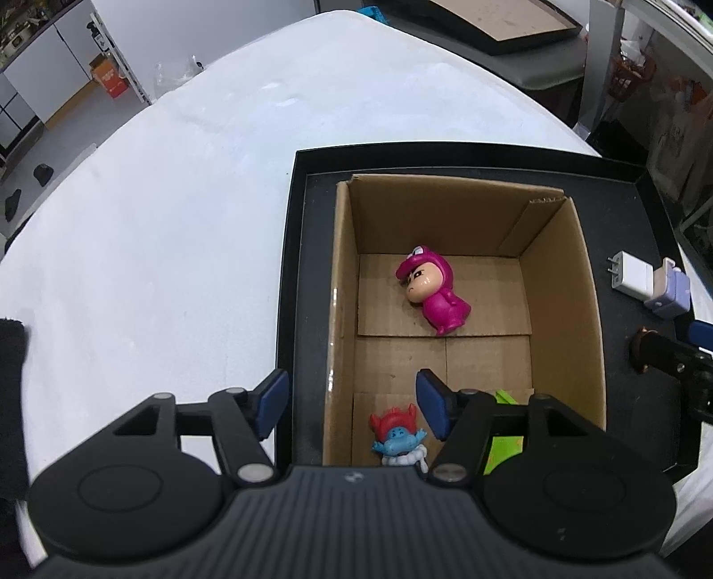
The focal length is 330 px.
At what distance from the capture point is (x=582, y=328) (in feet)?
0.555

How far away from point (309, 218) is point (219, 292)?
0.110 metres

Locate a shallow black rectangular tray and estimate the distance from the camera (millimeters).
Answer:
(285, 285), 258 millimeters

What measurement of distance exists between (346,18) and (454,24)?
202 mm

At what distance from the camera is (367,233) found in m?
0.245

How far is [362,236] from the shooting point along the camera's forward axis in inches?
9.80

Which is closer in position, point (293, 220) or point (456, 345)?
point (456, 345)

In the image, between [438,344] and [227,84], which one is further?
[227,84]

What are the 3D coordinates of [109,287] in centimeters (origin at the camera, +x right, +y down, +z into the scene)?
(-28.2, -1.2, 31.1)

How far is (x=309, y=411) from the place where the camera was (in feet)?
0.809

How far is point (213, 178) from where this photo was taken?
34.7 centimetres

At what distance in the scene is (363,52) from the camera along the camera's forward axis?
0.411 m

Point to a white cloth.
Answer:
(178, 223)

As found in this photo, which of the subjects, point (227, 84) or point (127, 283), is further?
point (227, 84)

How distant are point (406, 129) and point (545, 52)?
45.7 cm

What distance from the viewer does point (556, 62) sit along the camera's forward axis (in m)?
0.435

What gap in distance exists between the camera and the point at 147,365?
0.273m

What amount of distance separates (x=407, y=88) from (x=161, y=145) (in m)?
0.354

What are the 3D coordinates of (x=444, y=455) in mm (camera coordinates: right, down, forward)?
(21, 35, 66)
